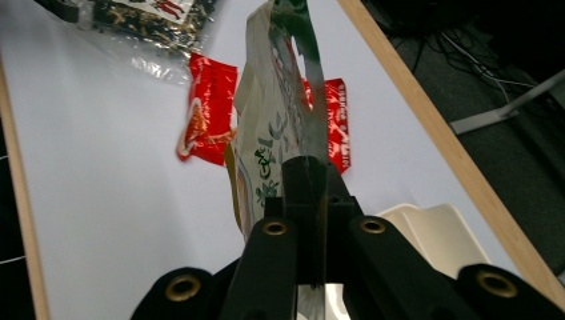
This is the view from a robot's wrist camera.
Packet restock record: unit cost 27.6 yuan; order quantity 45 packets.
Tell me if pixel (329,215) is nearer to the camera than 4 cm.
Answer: no
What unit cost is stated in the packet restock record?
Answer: The stated unit cost is 27.6 yuan.
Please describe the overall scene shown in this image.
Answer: A black gripper holds an upright, pale package with green markings above a white tabletop with wood-coloured edges. Red packets, a clear bag with dark contents and a cream-coloured container are also on the table. Dark flooring and some cables can be seen beyond the table.
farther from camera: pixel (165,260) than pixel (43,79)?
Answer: no
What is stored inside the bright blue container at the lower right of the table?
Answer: The container at the lower right is cream-coloured rather than bright blue, and no contents can be clearly identified.
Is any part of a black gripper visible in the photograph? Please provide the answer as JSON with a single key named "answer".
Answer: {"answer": "yes"}
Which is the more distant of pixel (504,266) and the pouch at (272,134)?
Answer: pixel (504,266)
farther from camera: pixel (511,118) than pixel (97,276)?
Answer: yes
